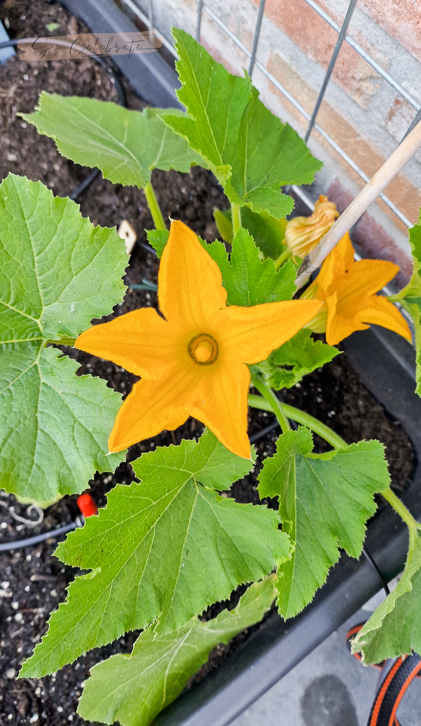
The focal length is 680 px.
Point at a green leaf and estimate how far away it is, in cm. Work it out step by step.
Location: (160, 551)
Endpoints: (21, 671), (252, 462)
Apparent size = √((252 - 21)² + (671 - 462)²) = 312 px
Physical size ≈ 19.0 cm
Distance = focal length · physical size / apparent size = 680 · 19.0 / 312 = 41.4 cm
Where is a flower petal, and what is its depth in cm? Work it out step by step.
Location: (188, 281)
Endpoints: (177, 221), (199, 330)
Apparent size = √((199 - 177)² + (330 - 221)²) = 111 px
Physical size ≈ 5.9 cm
Distance = focal length · physical size / apparent size = 680 · 5.9 / 111 = 36.1 cm
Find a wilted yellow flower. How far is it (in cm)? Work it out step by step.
Location: (311, 227)
Endpoints: (290, 250), (332, 202)
Apparent size = √((332 - 290)² + (250 - 202)²) = 64 px
Physical size ≈ 4.6 cm
Distance = focal length · physical size / apparent size = 680 · 4.6 / 64 = 48.9 cm
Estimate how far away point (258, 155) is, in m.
0.47
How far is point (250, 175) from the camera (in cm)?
47.3
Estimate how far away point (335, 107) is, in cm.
57.3
